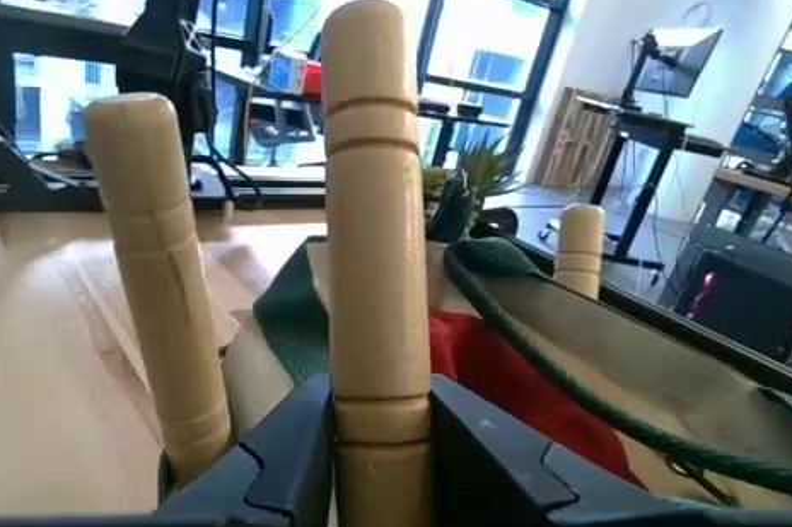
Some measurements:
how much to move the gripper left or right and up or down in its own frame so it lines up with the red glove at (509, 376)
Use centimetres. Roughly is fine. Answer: 5 centimetres right, 4 centimetres down.
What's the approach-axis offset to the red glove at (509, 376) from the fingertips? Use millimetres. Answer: 72 millimetres.
